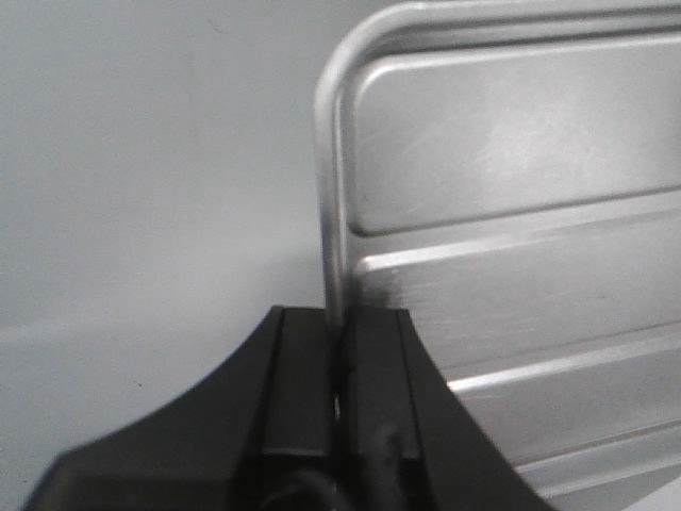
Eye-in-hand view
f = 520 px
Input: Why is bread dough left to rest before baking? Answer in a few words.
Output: So the yeast makes it rise
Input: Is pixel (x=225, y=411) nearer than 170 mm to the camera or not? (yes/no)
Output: Yes.
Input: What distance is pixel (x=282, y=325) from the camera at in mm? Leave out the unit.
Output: 106
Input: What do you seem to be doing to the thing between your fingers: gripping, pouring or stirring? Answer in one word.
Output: Gripping
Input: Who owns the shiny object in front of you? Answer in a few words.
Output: Can't tell from the photo
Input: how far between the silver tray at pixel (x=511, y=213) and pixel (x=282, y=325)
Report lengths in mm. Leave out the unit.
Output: 61
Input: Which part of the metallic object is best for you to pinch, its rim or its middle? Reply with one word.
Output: Rim
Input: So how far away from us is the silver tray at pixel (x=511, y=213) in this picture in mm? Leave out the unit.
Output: 126
